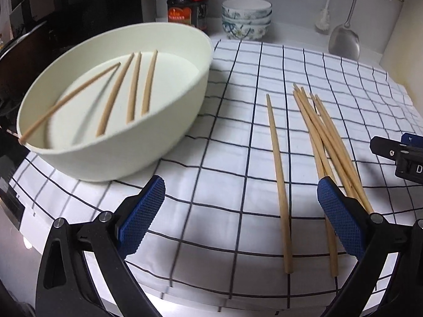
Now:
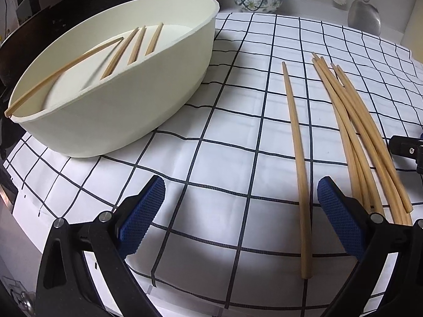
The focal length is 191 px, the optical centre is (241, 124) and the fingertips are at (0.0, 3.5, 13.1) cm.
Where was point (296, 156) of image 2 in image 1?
[277, 179]
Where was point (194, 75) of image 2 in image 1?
[193, 111]
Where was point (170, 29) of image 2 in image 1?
[165, 58]
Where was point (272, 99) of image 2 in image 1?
[258, 130]
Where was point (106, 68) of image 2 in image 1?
[109, 96]
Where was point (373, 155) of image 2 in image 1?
[342, 175]
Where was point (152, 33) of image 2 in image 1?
[149, 61]
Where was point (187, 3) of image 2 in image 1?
[182, 36]
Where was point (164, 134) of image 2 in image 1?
[169, 162]
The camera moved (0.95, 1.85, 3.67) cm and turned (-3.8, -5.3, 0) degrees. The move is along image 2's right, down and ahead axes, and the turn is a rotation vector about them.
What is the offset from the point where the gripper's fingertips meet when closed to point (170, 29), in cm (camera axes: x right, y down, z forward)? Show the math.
Same point in image 1: (165, 58)
Lens distortion: too large to triangulate
Depth ≈ 26.3 cm
Right of the camera ≈ -11.5 cm
Down from the camera ≈ -15.2 cm
From the fingertips = (right, down, depth) - fingertips = (-11.5, -15.2, 26.3) - (0.0, 3.5, 13.1) = (-11.5, -18.7, 13.2) cm
Would the fingertips close on that exact spot? no
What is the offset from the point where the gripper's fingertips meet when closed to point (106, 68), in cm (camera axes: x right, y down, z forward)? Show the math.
Same point in image 1: (109, 96)
Lens distortion: too large to triangulate
Depth ≈ 19.6 cm
Right of the camera ≈ -17.7 cm
Down from the camera ≈ -7.3 cm
From the fingertips = (right, down, depth) - fingertips = (-17.7, -7.3, 19.6) - (0.0, 3.5, 13.1) = (-17.7, -10.8, 6.5) cm
Would the fingertips close on that exact spot? no
